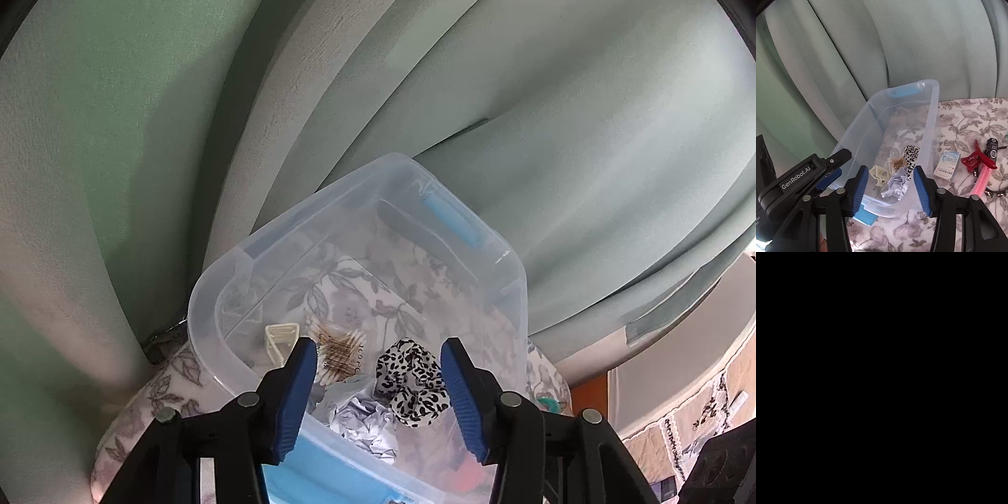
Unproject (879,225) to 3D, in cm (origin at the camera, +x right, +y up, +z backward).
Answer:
(-1.1, -24.7, -22.1)

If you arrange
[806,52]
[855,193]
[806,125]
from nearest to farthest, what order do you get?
1. [855,193]
2. [806,52]
3. [806,125]

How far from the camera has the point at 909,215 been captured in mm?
212

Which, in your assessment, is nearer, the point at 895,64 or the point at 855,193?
the point at 855,193

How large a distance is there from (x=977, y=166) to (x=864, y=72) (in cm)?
42.2

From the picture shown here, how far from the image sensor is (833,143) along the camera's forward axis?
15.92 inches

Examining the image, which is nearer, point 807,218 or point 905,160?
point 807,218

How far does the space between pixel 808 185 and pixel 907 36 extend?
37.8 cm

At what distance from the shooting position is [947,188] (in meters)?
0.214

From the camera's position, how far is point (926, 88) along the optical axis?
0.286 metres

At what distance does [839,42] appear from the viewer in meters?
0.293

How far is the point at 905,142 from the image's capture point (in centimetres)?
39.0

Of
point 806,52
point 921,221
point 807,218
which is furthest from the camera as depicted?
point 806,52

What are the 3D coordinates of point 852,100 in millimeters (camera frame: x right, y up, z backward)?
(-98, 84, -378)

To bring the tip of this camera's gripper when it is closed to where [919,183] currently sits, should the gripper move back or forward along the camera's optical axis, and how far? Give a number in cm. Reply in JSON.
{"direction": "back", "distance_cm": 3.6}

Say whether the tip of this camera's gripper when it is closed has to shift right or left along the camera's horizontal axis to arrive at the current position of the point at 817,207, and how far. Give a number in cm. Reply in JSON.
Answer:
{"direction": "left", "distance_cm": 5.5}

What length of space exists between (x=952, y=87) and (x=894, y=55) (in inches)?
9.06

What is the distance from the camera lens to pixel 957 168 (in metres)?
0.234

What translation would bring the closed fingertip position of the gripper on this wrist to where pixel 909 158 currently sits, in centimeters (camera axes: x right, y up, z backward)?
(4.9, -2.2, -11.8)

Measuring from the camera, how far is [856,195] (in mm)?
73

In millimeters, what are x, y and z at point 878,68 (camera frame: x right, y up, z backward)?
(-14, 195, -367)

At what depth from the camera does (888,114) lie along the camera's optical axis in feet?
1.350

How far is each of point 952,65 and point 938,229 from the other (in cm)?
40.1

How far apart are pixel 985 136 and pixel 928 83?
0.220 metres

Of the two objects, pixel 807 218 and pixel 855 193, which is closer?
pixel 807 218

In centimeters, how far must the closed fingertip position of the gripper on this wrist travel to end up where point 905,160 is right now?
14.2

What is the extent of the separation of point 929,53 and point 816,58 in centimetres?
32.6
